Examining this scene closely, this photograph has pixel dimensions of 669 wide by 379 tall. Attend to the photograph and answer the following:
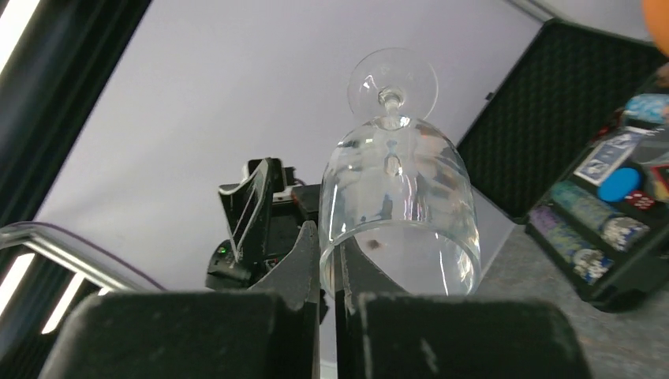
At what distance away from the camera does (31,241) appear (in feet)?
2.494

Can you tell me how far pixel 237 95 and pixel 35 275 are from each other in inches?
130.38

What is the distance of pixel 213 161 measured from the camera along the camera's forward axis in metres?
0.780

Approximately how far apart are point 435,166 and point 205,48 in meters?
0.763

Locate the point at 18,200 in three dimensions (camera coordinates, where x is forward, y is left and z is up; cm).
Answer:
(220.7, 205.1, -6.7)

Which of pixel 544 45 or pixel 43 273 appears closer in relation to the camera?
pixel 544 45

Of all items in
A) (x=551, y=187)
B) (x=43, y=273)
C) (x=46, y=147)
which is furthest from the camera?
(x=43, y=273)

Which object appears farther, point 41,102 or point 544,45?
point 41,102

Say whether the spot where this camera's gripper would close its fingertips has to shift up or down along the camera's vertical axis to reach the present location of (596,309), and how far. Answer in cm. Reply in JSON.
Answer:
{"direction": "down", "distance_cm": 13.9}

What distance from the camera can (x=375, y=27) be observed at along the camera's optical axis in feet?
2.482

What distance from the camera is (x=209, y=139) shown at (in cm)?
77.4

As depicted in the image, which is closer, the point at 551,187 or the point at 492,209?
the point at 551,187

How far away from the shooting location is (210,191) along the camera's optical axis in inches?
30.97

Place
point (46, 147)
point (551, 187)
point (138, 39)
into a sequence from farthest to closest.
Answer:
point (46, 147) > point (138, 39) > point (551, 187)

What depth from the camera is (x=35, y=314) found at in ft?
10.356

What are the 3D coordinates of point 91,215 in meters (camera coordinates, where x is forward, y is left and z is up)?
(0.789, 0.562, -0.059)

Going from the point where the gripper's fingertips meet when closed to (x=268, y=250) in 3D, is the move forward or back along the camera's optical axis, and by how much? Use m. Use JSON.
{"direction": "forward", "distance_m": 0.133}

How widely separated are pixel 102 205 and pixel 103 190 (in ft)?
0.116

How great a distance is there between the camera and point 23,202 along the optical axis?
2.243 m

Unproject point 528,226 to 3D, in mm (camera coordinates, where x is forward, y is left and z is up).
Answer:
(571, -329, -60)

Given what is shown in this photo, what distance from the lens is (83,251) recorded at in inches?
31.06

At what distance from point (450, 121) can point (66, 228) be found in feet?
3.037

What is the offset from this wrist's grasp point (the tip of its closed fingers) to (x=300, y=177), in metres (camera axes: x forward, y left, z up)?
(0.636, 0.071, 0.048)

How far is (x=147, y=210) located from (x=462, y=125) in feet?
2.474

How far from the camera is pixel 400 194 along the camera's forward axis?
125 mm

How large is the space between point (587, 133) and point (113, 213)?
96.8cm

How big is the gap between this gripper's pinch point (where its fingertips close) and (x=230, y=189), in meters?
0.195
